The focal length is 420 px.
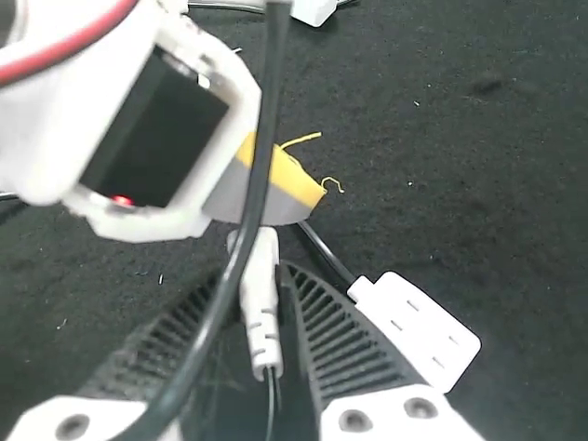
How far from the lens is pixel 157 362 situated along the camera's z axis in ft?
0.284

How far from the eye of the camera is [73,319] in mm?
194

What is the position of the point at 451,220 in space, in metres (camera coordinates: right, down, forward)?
(0.084, 0.000, 0.226)

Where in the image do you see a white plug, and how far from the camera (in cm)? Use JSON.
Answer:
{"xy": [260, 319], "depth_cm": 11.5}

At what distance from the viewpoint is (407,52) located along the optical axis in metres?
0.298

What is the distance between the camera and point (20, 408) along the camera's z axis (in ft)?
0.570

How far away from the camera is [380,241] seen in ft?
0.716

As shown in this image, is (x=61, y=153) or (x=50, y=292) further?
(x=50, y=292)

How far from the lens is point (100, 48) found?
7.6 centimetres

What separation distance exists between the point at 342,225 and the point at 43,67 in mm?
168

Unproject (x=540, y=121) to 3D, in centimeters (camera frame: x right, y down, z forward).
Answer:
(15.4, -6.2, 26.6)

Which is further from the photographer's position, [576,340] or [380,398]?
[576,340]

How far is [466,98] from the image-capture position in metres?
0.276

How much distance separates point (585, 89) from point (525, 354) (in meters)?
0.196

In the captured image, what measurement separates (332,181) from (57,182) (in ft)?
0.553

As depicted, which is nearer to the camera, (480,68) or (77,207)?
(77,207)

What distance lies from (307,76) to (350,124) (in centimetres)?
5.0

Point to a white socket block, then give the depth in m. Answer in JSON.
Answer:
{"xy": [417, 328], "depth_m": 0.176}

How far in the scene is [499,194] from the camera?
236mm
